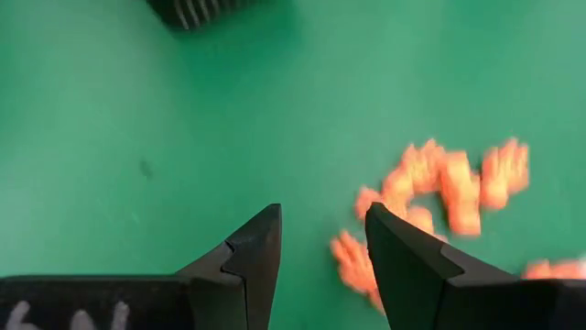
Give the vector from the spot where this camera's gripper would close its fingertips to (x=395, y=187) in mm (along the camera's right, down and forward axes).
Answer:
(37, -8, 32)

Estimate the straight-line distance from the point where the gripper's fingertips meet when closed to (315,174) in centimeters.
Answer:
4.5

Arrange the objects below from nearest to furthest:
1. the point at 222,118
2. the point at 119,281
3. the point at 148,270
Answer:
the point at 119,281, the point at 148,270, the point at 222,118

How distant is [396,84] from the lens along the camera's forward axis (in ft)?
0.56

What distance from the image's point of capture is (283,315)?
0.425 feet

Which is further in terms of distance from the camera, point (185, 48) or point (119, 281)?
point (185, 48)

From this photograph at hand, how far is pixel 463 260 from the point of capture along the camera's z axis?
65 mm

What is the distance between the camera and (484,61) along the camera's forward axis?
17.8 cm

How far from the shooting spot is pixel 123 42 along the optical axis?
0.590ft

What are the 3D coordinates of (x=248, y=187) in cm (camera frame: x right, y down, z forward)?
(-2.3, 1.1, 14.9)

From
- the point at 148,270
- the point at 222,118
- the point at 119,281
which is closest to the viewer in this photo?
the point at 119,281

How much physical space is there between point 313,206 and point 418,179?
0.05 metres

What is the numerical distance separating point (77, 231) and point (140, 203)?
31 millimetres

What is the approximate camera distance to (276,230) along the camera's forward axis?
8.9cm

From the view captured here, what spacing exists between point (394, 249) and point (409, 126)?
10.1 centimetres

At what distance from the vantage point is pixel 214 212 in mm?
145

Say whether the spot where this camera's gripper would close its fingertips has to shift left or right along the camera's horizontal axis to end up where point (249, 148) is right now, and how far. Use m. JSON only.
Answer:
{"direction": "left", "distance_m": 0.034}

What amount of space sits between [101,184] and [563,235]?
0.750 feet

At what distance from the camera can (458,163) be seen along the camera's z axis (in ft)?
0.47

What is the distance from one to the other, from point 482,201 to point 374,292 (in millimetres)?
71

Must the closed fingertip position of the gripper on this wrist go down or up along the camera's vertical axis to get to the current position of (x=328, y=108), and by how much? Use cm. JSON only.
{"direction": "up", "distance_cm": 5.0}

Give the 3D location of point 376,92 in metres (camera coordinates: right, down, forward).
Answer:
(0.047, -0.042, 0.170)

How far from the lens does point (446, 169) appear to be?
14.4cm

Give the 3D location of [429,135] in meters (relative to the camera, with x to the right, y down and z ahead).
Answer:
(0.073, -0.017, 0.161)

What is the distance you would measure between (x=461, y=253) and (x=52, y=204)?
175 mm

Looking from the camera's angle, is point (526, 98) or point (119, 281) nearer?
point (119, 281)
